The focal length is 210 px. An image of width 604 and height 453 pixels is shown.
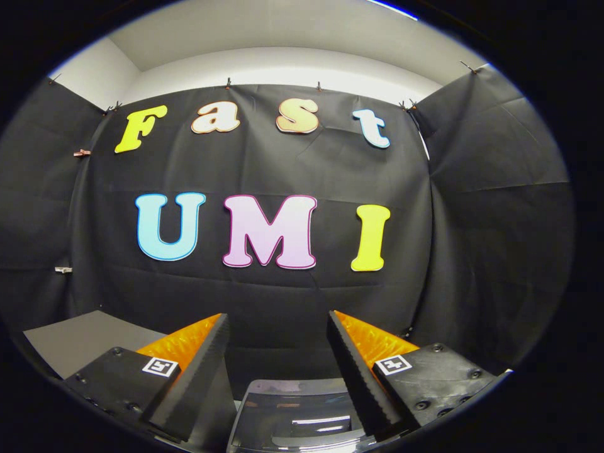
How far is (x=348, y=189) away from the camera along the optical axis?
0.781 m

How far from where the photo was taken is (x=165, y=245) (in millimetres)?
700

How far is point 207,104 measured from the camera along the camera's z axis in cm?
77.9

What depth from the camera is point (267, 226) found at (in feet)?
2.424

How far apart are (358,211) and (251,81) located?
943 millimetres

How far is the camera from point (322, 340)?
0.713 meters

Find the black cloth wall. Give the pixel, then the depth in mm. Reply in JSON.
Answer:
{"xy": [275, 296], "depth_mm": 719}

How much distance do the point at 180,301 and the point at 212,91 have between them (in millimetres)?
1192

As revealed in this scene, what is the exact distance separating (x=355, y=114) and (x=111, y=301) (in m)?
1.622

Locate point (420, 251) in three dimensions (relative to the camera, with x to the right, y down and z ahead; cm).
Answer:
(52.6, 12.1, 79.7)

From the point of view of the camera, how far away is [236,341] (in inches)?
26.82

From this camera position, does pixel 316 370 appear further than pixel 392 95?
No

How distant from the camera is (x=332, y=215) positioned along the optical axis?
2.510 ft

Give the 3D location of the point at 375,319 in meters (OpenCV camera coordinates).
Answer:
(0.323, 0.443, 0.748)

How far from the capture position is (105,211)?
2.234ft

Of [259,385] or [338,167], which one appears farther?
[338,167]

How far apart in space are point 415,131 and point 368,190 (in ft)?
1.767
